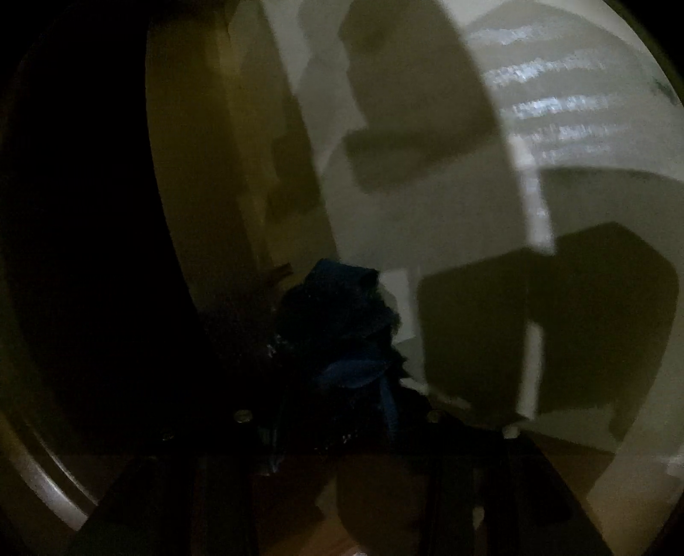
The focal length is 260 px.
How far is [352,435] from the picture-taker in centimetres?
9.9

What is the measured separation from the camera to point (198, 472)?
7.0cm

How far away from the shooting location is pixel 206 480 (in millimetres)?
68

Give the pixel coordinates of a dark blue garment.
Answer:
[342,325]

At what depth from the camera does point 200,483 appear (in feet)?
0.219

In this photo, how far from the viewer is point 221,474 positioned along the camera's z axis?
71 millimetres
